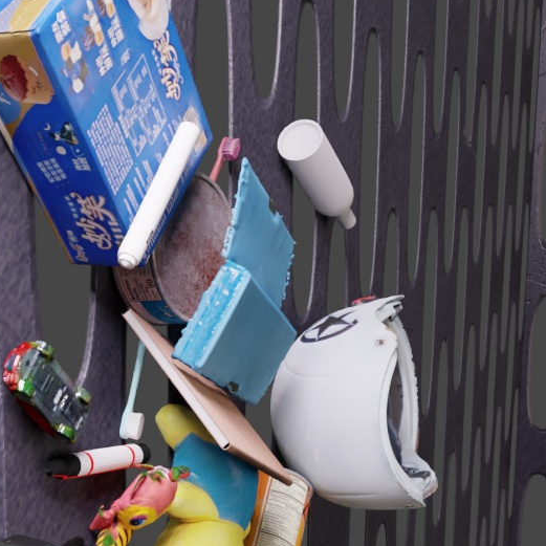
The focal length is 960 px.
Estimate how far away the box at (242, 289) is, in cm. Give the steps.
Edge pixels: (250, 163), (178, 361)
Physical size parallel to the image plane ≈ 18.4 cm
Size in pixels = √((250 − 178)² + (361 − 163)²) = 211 px
Depth = focal length × physical size / size in pixels = 960 × 18.4 / 211 = 83.7 cm
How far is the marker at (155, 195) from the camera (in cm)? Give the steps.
Edge pixels: (195, 123), (123, 269)
Physical size parallel to the image plane ≈ 11.8 cm
Size in pixels = √((195 − 123)² + (269 − 123)²) = 163 px
Depth = focal length × physical size / size in pixels = 960 × 11.8 / 163 = 69.5 cm
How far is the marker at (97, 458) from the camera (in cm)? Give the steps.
Edge pixels: (43, 469), (150, 453)
Physical size parallel to the image plane ≈ 8.7 cm
Size in pixels = √((150 − 43)² + (469 − 453)²) = 108 px
Depth = focal length × physical size / size in pixels = 960 × 8.7 / 108 = 77.3 cm
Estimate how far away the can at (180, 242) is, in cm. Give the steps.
Edge pixels: (226, 195), (127, 307)
Physical size parallel to the image plane ≈ 12.8 cm
Size in pixels = √((226 − 127)² + (307 − 195)²) = 149 px
Depth = focal length × physical size / size in pixels = 960 × 12.8 / 149 = 82.5 cm
